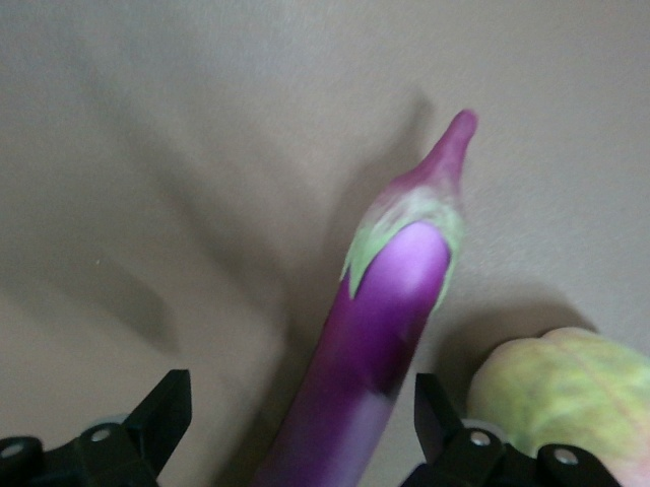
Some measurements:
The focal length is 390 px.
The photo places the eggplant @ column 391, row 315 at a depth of 5.2 inches.
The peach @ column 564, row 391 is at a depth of 5.5 inches.
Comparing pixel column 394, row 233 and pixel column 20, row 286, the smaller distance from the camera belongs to pixel column 394, row 233.
